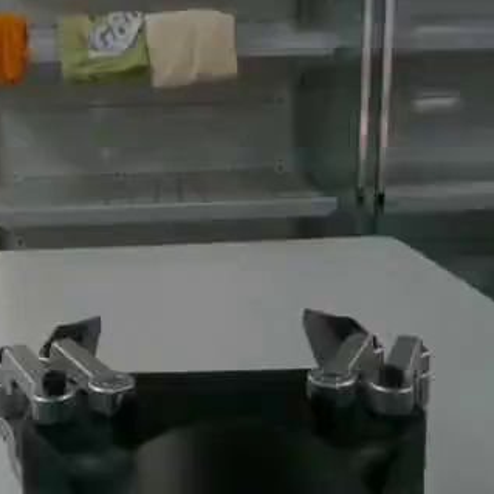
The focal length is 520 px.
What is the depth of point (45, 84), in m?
1.47
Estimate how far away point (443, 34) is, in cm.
115.7
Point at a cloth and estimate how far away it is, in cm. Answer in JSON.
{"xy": [189, 36], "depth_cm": 110.6}
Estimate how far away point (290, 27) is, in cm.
147.7
